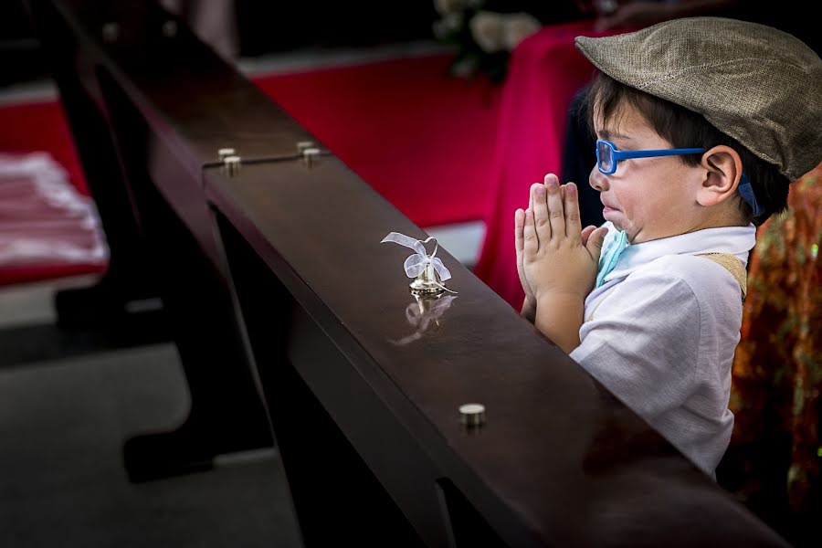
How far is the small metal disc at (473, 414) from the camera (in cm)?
222.7
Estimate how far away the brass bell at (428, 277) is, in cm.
247.7
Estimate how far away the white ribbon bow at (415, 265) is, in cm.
249.7
